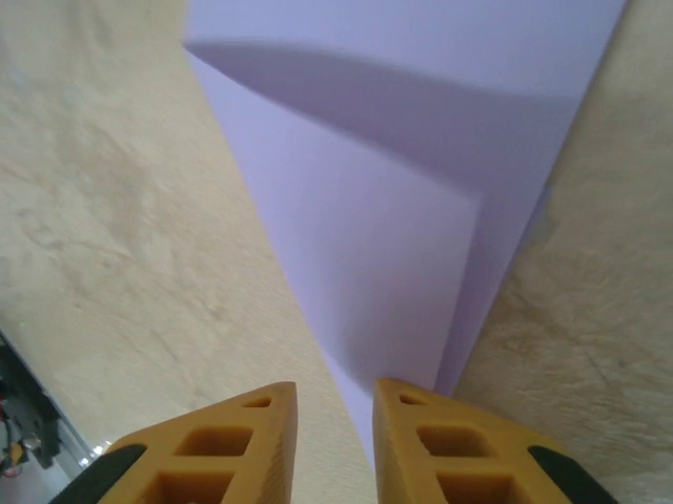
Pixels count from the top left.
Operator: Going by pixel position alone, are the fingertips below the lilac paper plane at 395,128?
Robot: yes
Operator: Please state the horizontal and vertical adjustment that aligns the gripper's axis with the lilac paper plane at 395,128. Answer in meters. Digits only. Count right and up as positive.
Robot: (0.012, 0.057)
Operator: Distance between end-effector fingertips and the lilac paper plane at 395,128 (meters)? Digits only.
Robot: 0.060
